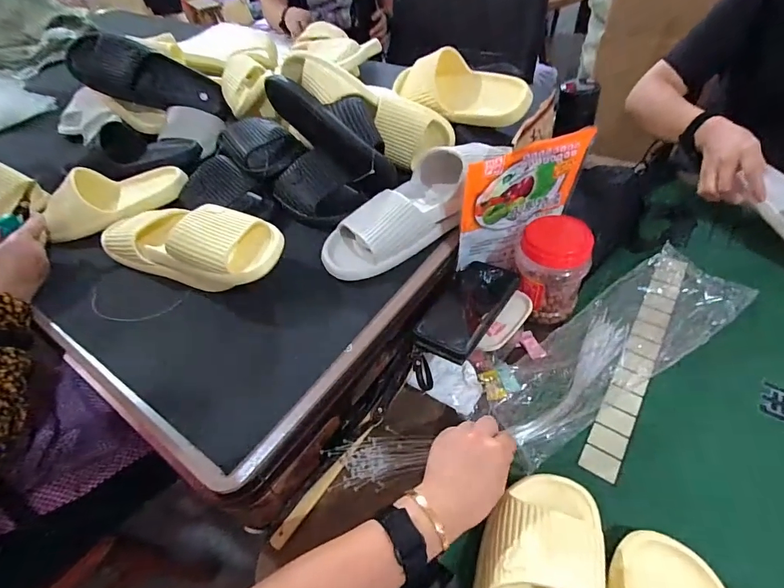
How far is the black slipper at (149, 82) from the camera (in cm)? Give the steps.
Edges: (70, 46), (232, 116)
Real size across the view ~ 35.0 cm
Size in pixels = sqrt((232 - 70)**2 + (116 - 46)**2) = 176 px
Focal length ~ 410 px
Depth = focal length * real size / size in pixels = 410 * 35.0 / 176 = 81.5 cm
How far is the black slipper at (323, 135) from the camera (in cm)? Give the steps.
Edges: (269, 77), (392, 188)
Real size across the view ~ 26.1 cm
Size in pixels = sqrt((392 - 269)**2 + (188 - 77)**2) = 166 px
Depth = focal length * real size / size in pixels = 410 * 26.1 / 166 = 64.5 cm
